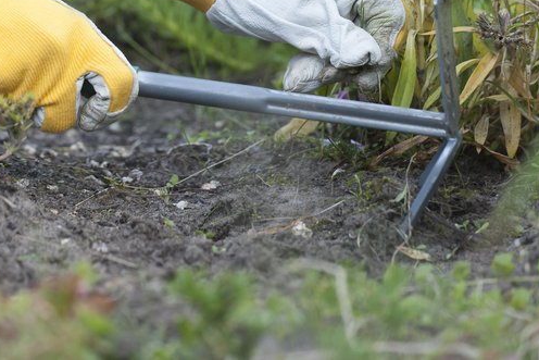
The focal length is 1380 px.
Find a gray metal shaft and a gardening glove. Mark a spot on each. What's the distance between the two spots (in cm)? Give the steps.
Gray metal shaft: pixel (289, 103), depth ≈ 101.4 cm
Gardening glove: pixel (3, 36), depth ≈ 101.8 cm
Gap across the image ≈ 21.6 cm
Depth gap = 101.8 - 101.4 = 0.4 cm
Total distance = sqrt(gap across the image^2 + depth gap^2) = sqrt(21.6^2 + 0.4^2) = 21.6 cm
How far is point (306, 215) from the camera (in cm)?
101.2
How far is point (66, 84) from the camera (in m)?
1.032
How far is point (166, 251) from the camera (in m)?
0.962
